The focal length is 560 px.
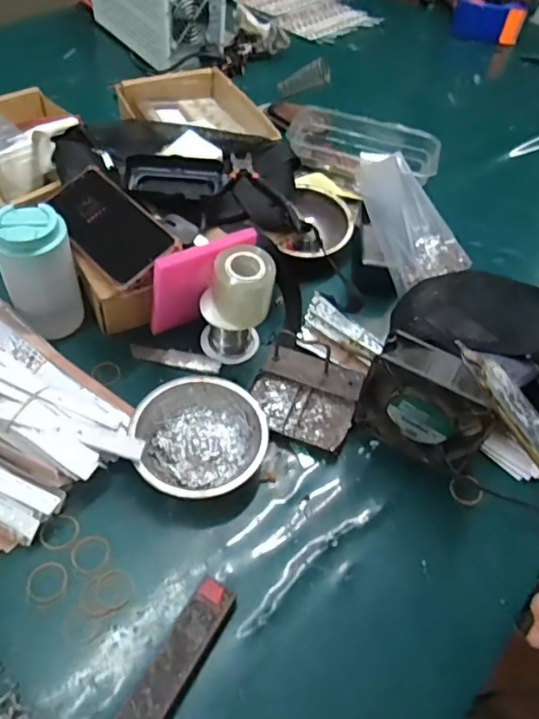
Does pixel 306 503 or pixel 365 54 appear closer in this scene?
pixel 306 503

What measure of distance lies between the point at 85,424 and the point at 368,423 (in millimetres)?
279

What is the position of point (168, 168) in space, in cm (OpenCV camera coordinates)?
(-11.3, -21.2, 62.6)

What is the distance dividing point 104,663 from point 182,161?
49.6 cm

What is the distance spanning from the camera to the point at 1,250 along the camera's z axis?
0.534 meters

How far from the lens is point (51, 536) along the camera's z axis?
498mm

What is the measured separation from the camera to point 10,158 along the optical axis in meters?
0.642

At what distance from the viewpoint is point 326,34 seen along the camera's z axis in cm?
119.2

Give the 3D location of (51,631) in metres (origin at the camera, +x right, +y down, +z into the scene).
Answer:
(-0.174, 0.216, 0.449)

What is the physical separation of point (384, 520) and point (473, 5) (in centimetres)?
127.5

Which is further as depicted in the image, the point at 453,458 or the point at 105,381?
the point at 105,381

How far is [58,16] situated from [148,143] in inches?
24.45

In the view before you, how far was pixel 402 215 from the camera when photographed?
682mm

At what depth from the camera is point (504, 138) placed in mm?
1143

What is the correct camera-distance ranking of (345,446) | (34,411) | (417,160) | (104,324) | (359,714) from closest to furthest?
1. (359,714)
2. (34,411)
3. (345,446)
4. (104,324)
5. (417,160)

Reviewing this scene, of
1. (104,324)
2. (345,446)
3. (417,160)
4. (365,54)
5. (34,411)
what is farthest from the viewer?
(365,54)

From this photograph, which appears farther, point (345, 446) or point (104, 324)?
point (104, 324)

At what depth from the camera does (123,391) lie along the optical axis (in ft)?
1.936

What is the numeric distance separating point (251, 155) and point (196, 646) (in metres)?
0.546

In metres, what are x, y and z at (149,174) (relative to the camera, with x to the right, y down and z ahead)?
(-0.132, -0.204, 0.624)

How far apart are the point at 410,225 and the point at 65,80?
2.115ft

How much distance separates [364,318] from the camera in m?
0.732

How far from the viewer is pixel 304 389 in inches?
23.71
